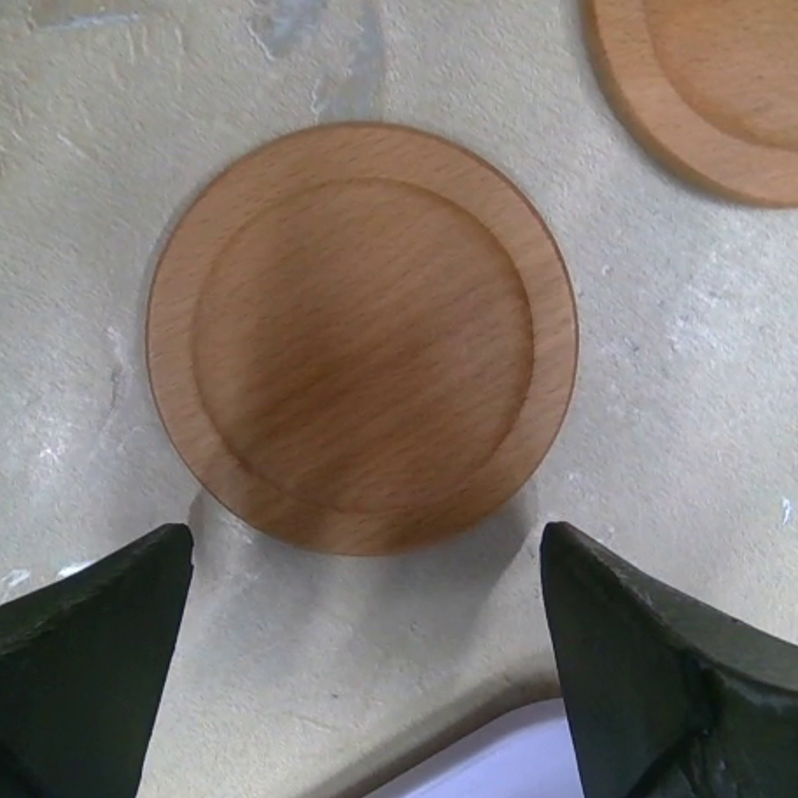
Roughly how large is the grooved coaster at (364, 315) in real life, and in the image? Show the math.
Real span ~ 9.1 cm
Edge pixels: (147, 339), (576, 339)
Apparent span = 576 - 147 = 429 px
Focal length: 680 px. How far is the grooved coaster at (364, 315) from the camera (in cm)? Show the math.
Distance = focal length * real span / apparent span = 680 * 9.1 / 429 = 14.4 cm
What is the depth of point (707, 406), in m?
0.156
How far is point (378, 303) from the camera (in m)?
0.143
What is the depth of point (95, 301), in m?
0.141
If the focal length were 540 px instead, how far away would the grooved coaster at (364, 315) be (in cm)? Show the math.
Distance = focal length * real span / apparent span = 540 * 9.1 / 429 = 11.5 cm
